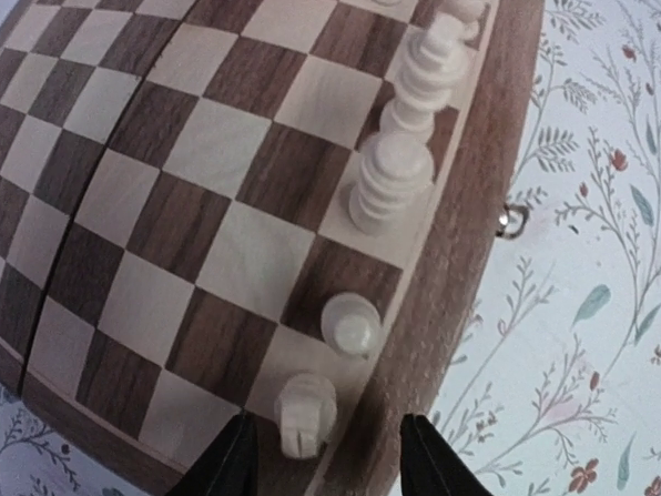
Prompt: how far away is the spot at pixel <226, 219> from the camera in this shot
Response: 4.7 in.

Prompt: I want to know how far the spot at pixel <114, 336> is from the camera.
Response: 4.5 in.

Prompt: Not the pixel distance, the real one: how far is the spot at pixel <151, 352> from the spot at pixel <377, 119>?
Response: 4.3 in.

